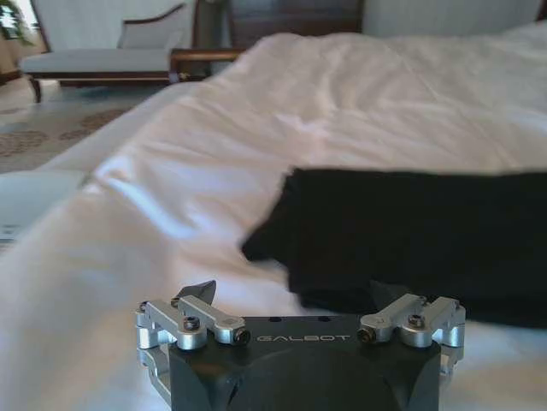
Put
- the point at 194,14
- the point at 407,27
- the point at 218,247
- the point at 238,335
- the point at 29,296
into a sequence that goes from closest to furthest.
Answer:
the point at 238,335 → the point at 29,296 → the point at 218,247 → the point at 194,14 → the point at 407,27

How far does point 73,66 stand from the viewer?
9.528 ft

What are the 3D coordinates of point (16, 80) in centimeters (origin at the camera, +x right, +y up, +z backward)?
(-308.7, 155.0, -398.5)

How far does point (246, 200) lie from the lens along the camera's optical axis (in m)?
0.34

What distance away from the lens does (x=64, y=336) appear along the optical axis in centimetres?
19.5

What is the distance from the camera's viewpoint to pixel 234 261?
0.917 ft

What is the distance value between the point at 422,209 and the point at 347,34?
4.461 feet

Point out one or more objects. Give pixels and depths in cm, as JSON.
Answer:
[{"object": "black T-shirt", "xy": [402, 232], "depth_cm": 27.6}]

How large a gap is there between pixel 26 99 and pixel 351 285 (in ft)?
13.10

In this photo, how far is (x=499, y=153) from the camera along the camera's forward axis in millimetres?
407

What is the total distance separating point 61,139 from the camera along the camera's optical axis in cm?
225.9

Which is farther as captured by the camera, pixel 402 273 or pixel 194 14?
pixel 194 14

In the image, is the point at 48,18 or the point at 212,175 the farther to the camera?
the point at 48,18

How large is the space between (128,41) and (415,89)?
3.49m

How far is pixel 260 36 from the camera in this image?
2.85 meters

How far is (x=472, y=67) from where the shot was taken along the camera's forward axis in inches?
32.57

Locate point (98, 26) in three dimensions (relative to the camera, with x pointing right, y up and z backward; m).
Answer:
(-1.779, 1.839, -3.358)

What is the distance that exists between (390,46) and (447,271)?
3.591 ft
